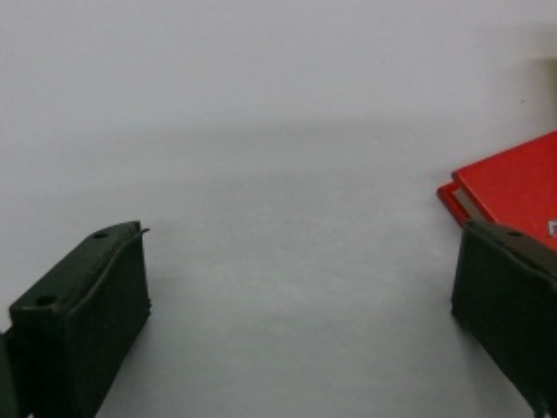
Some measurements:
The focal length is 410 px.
Under 30 cm from the camera, the point at 376,53?
Answer: Yep.
Determine whether the point at 40,14 or the point at 417,132 is closer to the camera.
Answer: point at 417,132
Is the point at 167,15 nearer to the camera than the point at 240,171, or the other way round?
Answer: point at 240,171
Checking: how far is the point at 167,15 from the point at 376,53 (centimeters)? Roughly is fine. Digits only.
Answer: 8
What's the range from the camera to the point at 432,59 (centimeters)? Roughly is fine. Digits only.
Answer: 15
how far away is the point at 2,105 from the camera in this shot
In centimeters, please. Roughly is fine. Digits only.
Answer: 14
Q: distance between the point at 432,59 and the point at 240,171 (centimeters)? Roughly is fine. Digits only.
Answer: 8
Based on this photo, what's the distance between the point at 2,105 and the point at 417,132 (centimeters)? Roughly is fine. Digits only.
Answer: 14
